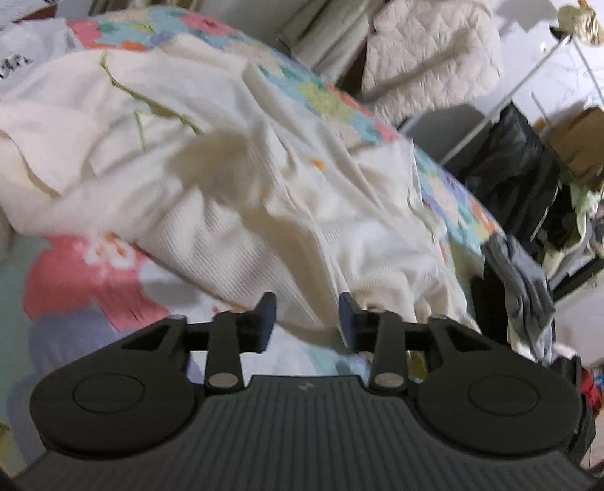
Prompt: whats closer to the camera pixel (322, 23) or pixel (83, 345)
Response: pixel (83, 345)

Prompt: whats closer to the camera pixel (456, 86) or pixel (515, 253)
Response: pixel (515, 253)

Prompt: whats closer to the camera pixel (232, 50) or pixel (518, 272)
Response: pixel (518, 272)

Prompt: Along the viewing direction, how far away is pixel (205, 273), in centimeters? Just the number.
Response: 20.2

